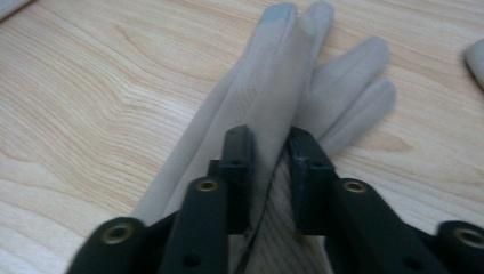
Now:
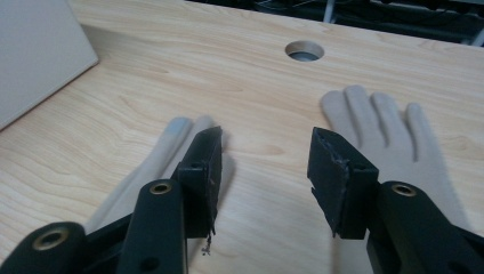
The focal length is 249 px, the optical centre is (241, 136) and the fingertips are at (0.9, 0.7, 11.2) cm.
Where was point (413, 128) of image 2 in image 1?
out of view
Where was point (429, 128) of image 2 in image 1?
out of view
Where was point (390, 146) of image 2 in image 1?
out of view
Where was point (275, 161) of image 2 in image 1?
[396, 165]
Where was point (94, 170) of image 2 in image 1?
[71, 157]
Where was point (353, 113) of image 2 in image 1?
out of view
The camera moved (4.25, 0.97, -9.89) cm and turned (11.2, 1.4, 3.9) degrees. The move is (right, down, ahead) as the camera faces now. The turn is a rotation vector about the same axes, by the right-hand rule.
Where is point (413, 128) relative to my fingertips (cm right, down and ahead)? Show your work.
Match in image 1: out of view, so can't triangulate
Depth: about 20.6 cm
Right of the camera: about 14.4 cm
Down from the camera: about -0.7 cm
Offset = (right, down, depth) - fingertips = (14.4, -0.7, 20.6) - (0.9, 0.7, 11.2) = (13.5, -1.4, 9.4) cm
Between the fingers? no
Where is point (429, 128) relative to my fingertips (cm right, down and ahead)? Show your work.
Match in image 1: out of view, so can't triangulate
Depth: about 21.0 cm
Right of the camera: about 16.1 cm
Down from the camera: about -0.7 cm
Offset = (right, down, depth) - fingertips = (16.1, -0.7, 21.0) - (0.9, 0.7, 11.2) = (15.2, -1.4, 9.8) cm
Between the fingers? no
